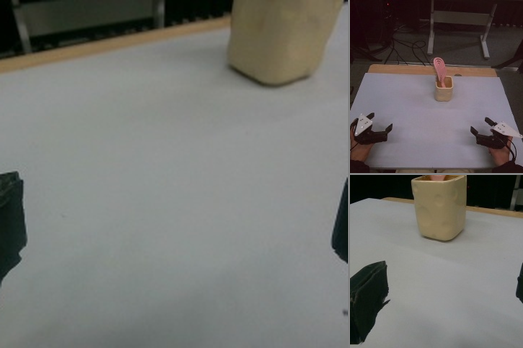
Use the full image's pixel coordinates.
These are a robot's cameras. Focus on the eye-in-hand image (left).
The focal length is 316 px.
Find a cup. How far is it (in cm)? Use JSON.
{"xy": [281, 39], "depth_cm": 29.4}
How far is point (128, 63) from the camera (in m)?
0.384
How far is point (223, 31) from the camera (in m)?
0.471
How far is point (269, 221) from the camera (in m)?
0.198
